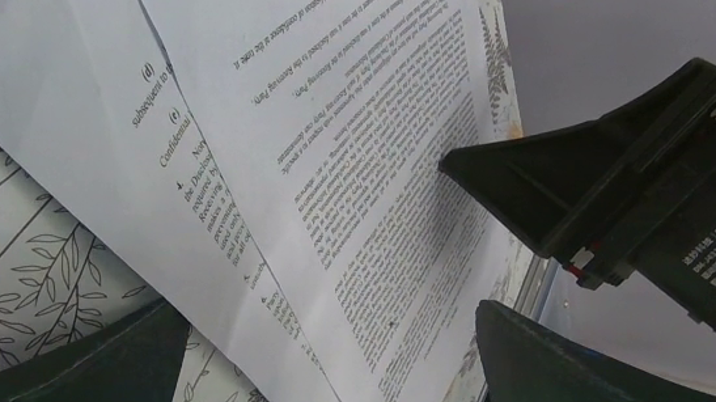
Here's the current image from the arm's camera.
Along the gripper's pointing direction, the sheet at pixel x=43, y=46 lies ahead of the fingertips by 0.023 m.
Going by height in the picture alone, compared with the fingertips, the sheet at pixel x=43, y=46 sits higher.
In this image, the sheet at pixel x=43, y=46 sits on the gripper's left.
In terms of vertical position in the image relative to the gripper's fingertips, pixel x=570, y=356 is further down.
